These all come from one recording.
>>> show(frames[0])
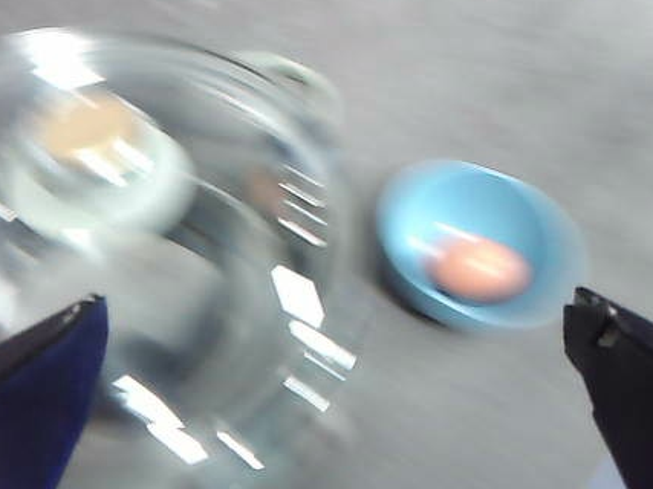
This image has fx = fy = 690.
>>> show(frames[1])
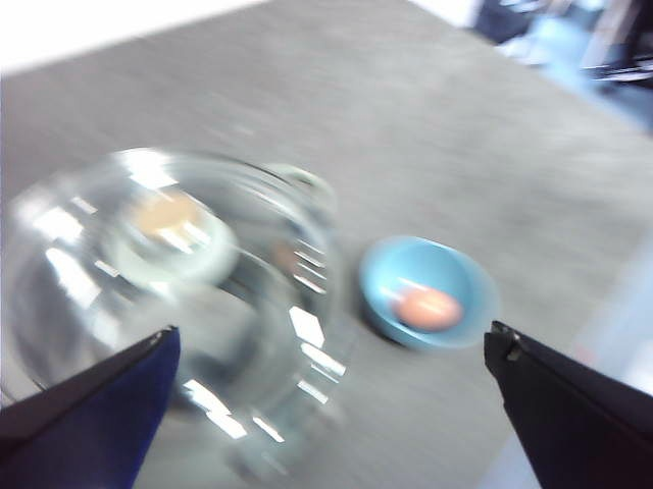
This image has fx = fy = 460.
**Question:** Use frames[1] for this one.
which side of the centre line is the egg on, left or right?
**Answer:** right

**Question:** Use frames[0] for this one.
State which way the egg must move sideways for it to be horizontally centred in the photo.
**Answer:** left

